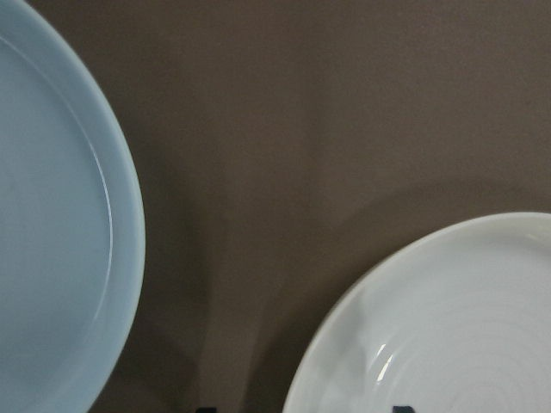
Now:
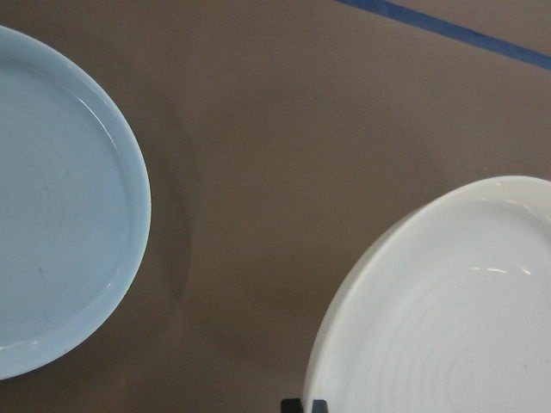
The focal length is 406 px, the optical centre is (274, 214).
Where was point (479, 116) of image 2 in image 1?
out of view
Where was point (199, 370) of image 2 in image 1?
out of view
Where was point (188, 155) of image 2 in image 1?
[217, 163]
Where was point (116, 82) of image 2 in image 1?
[110, 42]
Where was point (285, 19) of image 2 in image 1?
out of view
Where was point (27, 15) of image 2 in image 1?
out of view
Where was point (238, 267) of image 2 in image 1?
[284, 334]
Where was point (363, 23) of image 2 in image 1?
out of view
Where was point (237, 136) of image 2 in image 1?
[293, 136]
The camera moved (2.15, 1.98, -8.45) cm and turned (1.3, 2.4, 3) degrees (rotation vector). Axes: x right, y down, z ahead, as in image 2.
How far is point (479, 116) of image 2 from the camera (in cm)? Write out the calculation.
Same point in image 1: out of view, so can't triangulate
Depth ≈ 27.1 cm
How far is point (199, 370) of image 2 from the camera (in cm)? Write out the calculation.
Same point in image 1: out of view, so can't triangulate
Depth ≈ 24.5 cm
